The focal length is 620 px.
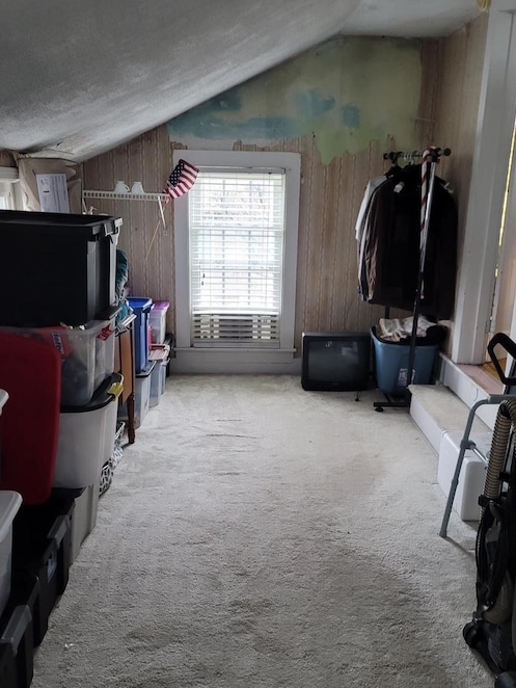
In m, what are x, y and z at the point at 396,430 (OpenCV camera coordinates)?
(0.86, 0.54, 3.83)

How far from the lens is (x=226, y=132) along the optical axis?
452cm

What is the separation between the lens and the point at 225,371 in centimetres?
494

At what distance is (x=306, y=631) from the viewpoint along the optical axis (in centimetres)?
204

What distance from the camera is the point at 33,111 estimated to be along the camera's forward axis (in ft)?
7.95

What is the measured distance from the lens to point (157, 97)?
10.4 ft

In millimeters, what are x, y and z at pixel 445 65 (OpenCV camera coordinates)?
(1314, -1939, 4349)

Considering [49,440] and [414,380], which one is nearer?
[49,440]

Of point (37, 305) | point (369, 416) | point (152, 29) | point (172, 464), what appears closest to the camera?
point (152, 29)

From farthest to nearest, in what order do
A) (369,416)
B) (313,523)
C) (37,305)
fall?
(369,416) > (313,523) > (37,305)

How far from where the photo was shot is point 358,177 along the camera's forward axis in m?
4.59

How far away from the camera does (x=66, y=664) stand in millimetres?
1876

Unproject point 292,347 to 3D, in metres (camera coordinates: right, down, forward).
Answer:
(0.27, 0.03, 4.93)

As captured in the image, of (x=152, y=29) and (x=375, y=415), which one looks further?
(x=375, y=415)

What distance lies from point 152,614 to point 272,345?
301 centimetres

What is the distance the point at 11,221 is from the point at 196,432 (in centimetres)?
179

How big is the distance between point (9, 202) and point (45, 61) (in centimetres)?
154

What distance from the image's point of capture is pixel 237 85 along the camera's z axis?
14.5 feet

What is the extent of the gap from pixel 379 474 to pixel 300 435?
2.09ft

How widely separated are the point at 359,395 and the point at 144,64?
9.20 feet

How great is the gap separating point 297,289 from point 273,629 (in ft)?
10.2

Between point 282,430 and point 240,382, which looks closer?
point 282,430

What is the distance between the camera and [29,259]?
7.39 ft
